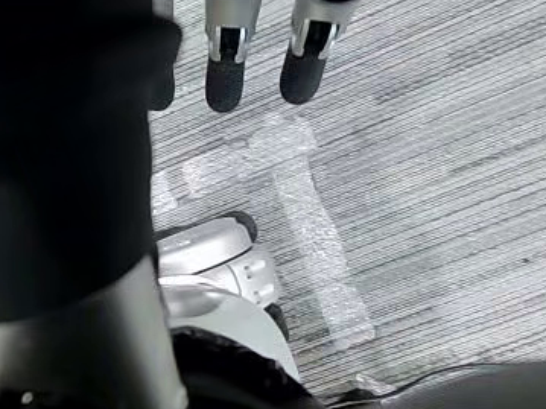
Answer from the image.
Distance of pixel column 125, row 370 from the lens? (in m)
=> Pixel column 125, row 370 sits about 0.068 m away.
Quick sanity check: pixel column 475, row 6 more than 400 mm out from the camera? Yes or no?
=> yes
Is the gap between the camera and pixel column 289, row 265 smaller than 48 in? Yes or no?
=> yes
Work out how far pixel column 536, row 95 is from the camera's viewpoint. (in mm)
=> 686 mm from the camera.
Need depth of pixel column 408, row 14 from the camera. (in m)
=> 0.681 m, roughly.
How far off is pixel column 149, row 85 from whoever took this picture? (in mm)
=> Estimated at 60 mm.
